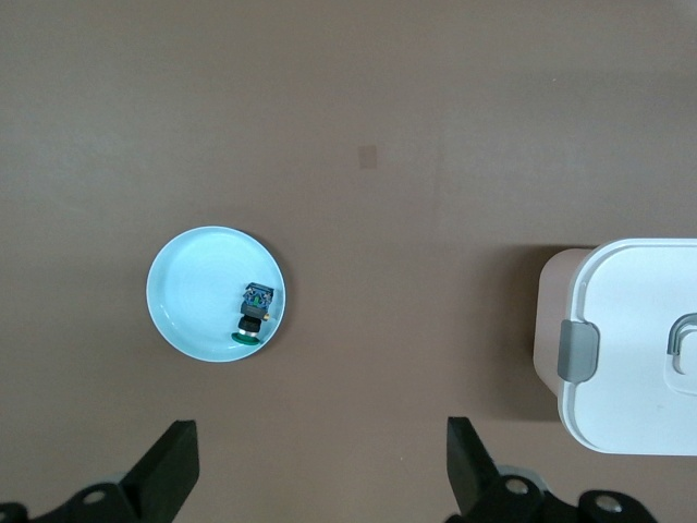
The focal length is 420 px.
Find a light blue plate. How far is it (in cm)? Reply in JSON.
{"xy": [202, 272], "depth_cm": 56.9}
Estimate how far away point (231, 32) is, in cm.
53.3
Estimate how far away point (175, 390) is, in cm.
59.3
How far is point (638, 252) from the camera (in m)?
0.415
